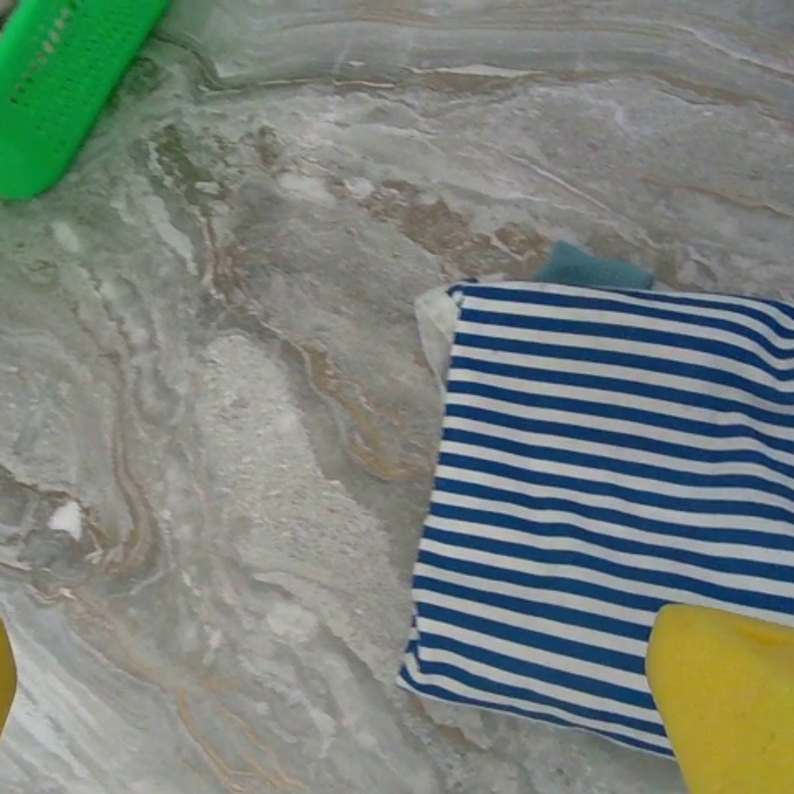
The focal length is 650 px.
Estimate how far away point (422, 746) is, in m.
0.255
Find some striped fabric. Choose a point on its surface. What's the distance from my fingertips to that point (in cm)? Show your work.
Where the fingertips would meet: pixel (332, 642), depth ≈ 9.3 cm
Striped fabric: pixel (647, 445), depth ≈ 22.6 cm
Forward = object depth - fingertip depth = 22.6 - 9.3 = 13.3 cm
Right of the fingertips ≈ 11.2 cm
Down from the fingertips ≈ -1.9 cm
Distance = √(forward² + right² + down²) = √(13.3² + 11.2² + (-1.9)²) = 17.5 cm
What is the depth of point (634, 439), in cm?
22.7
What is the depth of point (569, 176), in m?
0.317
